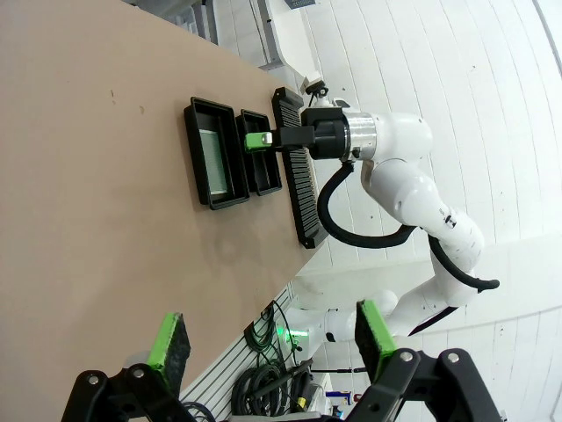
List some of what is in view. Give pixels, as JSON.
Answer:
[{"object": "BCB", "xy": [213, 156]}]

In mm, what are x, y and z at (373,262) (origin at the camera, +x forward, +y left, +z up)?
(2062, -631, -318)

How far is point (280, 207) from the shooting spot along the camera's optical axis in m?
0.83

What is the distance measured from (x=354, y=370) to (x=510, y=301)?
3.997 ft

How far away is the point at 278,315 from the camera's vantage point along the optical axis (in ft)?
3.39

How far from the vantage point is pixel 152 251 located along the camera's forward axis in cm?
39.9

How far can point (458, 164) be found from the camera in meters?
1.74

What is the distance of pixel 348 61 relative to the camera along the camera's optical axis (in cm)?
187.4

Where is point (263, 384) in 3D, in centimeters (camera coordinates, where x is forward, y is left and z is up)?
(84.4, 4.7, -49.7)

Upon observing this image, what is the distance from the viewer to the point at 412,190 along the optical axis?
0.48 meters

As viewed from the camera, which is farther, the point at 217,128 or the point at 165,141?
the point at 217,128

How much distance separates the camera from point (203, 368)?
449 mm

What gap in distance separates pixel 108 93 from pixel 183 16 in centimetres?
197.3

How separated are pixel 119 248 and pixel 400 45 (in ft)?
6.58

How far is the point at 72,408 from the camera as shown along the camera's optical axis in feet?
0.23

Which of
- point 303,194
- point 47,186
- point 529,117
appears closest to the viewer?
point 47,186

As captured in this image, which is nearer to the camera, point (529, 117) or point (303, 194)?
point (303, 194)

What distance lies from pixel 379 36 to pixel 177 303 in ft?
6.55
